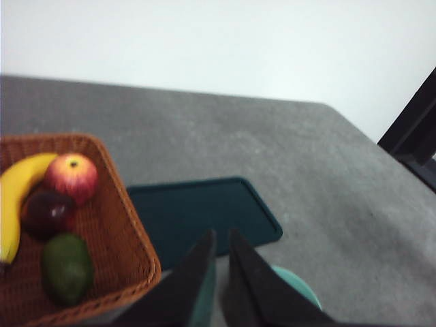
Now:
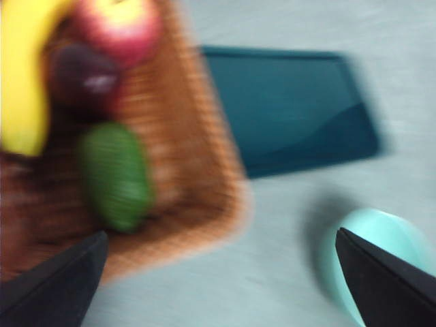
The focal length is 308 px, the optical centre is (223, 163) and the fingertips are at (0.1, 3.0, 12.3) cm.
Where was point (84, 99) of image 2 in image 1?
[48, 222]
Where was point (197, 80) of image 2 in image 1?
[125, 200]
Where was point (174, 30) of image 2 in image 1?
[109, 175]
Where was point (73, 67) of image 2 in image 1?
[41, 203]
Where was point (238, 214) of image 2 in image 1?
[158, 276]
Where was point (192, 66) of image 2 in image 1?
[121, 193]
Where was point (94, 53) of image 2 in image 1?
[57, 194]
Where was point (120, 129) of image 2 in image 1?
[71, 236]
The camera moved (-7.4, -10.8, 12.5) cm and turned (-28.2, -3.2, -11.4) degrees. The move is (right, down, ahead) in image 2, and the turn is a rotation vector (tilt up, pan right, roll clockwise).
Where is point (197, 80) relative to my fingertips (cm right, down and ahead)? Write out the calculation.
Match in image 1: (125, 200)
Lens distortion: small
Corrected for the turn = (125, 200) rotated by (28.2, 3.2, 11.4) degrees = (147, 24)
Disparity in y = 24 - 80 = -56 px
Pixels from centre = 24 - 163 = -139 px
Depth = (focal length * move down - pixels from centre * move ahead) / disparity = (308 * (-10.8) - (-139) * 12.5) / (-56) = (-3326.4 - (-1737.5)) / (-56) = -1588.9 / (-56) = 28.4 cm
Right of the camera = (x - centre x) * depth / focal length = (197 - 223) * 28.4 / 308 = -2.4 cm
Down from the camera = (y - centre y) * depth / focal length = (80 - 163) * 28.4 / 308 = -7.7 cm
Offset = (right, down, depth) - fingertips = (-2.4, -7.7, 28.4) - (0.1, 3.0, 12.3) = (-2.5, -10.7, 16.1) cm
Between the fingers? no
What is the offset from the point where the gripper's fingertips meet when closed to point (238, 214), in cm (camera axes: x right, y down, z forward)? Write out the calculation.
Match in image 1: (158, 276)
Lens distortion: small
Corrected for the turn = (158, 276) rotated by (28.2, 3.2, 11.4) degrees = (173, 108)
Disparity in y = 108 - 214 = -106 px
Pixels from centre = 108 - 163 = -55 px
Depth = (focal length * move down - pixels from centre * move ahead) / disparity = (308 * (-10.8) - (-55) * 12.5) / (-106) = (-3326.4 - (-687.5)) / (-106) = -2638.9 / (-106) = 24.9 cm
Right of the camera = (x - centre x) * depth / focal length = (238 - 223) * 24.9 / 308 = 1.2 cm
Down from the camera = (y - centre y) * depth / focal length = (214 - 163) * 24.9 / 308 = 4.1 cm
Offset = (right, down, depth) - fingertips = (1.2, 4.1, 24.9) - (0.1, 3.0, 12.3) = (1.1, 1.1, 12.6) cm
Between the fingers? no
